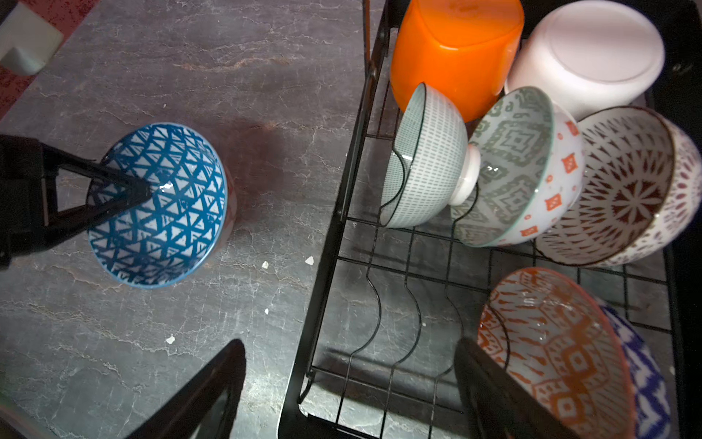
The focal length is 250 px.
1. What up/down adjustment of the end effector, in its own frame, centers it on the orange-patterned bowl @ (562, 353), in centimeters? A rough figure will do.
8 centimeters down
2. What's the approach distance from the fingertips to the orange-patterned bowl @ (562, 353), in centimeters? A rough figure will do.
6 centimeters
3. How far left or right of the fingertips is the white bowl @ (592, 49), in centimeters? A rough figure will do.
21 centimeters to the right
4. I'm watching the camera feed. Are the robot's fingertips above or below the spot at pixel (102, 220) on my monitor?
Below
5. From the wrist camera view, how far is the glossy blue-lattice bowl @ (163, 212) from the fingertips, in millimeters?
218 millimeters
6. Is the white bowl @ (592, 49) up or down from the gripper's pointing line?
Up
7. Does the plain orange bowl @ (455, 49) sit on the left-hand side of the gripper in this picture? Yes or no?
No
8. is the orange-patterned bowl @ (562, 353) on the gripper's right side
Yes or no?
Yes
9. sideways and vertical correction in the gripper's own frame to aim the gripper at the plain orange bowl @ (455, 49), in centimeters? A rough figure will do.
9 centimeters to the right and 11 centimeters up
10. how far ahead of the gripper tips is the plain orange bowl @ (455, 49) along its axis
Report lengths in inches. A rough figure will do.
6 inches
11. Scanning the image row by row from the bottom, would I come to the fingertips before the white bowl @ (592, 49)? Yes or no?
Yes
